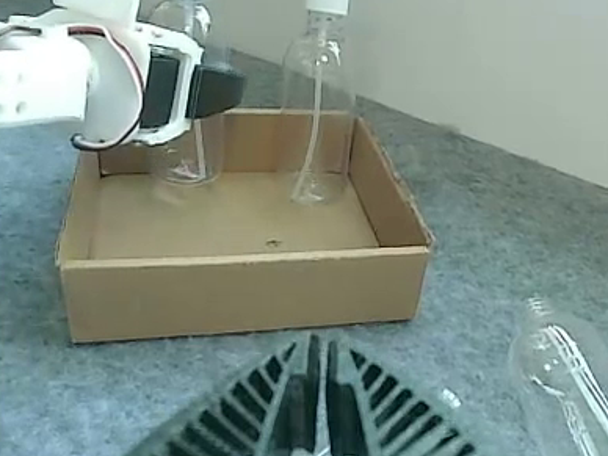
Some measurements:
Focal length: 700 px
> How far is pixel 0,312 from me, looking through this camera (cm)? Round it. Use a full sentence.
Pixel 0,312 sits 32 centimetres from the camera.
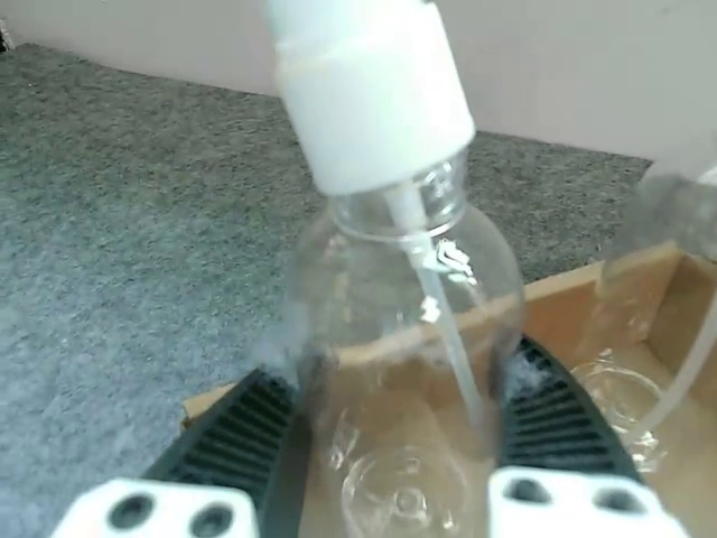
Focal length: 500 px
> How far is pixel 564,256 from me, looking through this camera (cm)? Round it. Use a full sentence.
Pixel 564,256 sits 20 centimetres from the camera.
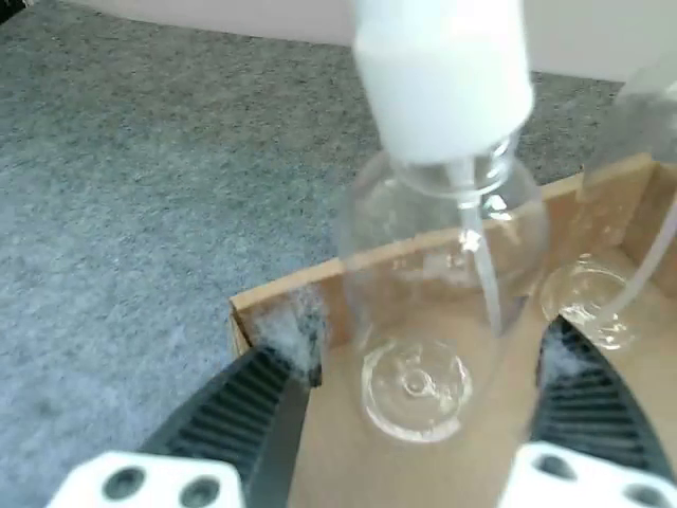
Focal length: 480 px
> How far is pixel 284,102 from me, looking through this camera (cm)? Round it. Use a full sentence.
Pixel 284,102 sits 27 centimetres from the camera.
